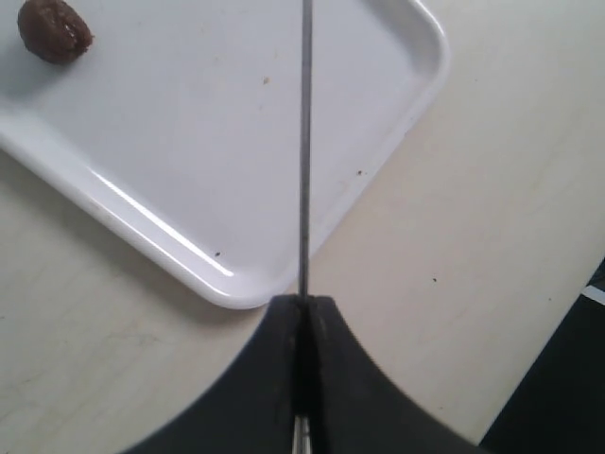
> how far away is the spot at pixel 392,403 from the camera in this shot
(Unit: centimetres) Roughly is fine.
7 centimeters.
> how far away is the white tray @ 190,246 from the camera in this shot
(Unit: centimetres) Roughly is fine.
23 centimeters.
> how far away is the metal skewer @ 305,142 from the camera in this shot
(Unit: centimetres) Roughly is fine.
25 centimeters.
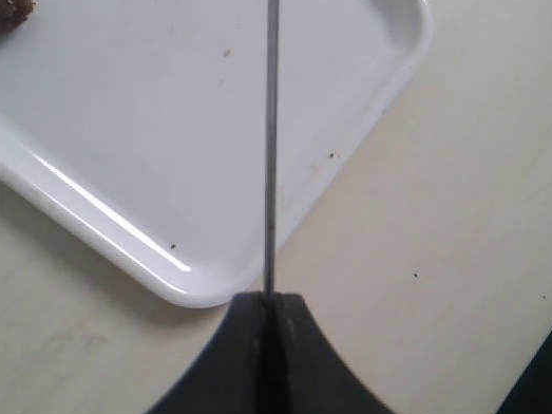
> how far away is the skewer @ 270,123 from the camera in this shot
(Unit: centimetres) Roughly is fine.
25 centimeters.
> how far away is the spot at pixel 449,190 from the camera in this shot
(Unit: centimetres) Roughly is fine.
28 centimeters.
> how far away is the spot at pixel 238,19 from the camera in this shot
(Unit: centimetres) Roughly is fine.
24 centimeters.
